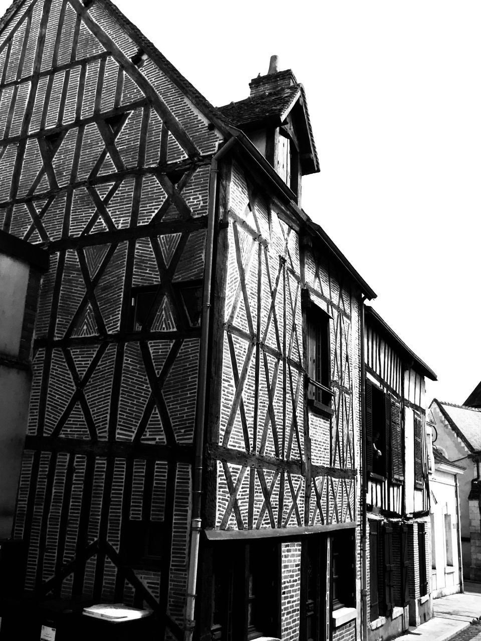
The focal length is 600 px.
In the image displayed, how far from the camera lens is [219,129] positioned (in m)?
7.36

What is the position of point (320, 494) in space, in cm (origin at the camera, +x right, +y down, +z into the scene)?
(117, 255, 888)

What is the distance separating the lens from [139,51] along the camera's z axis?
8438 mm

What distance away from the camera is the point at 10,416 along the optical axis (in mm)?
7367

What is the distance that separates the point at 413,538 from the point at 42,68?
39.1 feet

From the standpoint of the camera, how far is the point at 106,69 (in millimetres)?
8688

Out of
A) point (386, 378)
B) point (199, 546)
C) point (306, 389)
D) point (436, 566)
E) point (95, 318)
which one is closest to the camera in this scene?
point (199, 546)

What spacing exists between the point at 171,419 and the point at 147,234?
2.34 meters

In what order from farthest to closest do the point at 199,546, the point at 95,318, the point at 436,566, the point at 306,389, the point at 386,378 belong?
the point at 436,566, the point at 386,378, the point at 306,389, the point at 95,318, the point at 199,546

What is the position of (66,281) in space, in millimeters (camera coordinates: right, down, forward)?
(-2261, -506, 7879)

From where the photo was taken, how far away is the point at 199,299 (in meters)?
6.93

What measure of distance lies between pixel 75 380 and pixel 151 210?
89.8 inches

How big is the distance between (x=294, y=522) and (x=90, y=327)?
144 inches

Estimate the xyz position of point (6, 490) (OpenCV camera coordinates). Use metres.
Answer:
(-2.76, 2.01, 7.15)

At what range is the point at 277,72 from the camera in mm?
10523

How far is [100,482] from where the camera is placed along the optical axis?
21.9 ft

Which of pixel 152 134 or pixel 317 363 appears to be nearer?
pixel 152 134

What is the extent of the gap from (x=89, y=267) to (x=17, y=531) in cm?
328

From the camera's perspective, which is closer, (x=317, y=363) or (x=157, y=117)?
(x=157, y=117)

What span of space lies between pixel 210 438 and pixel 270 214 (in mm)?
3420

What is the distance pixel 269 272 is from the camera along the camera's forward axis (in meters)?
8.05

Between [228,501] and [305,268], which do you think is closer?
[228,501]

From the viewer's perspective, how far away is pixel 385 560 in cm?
1173
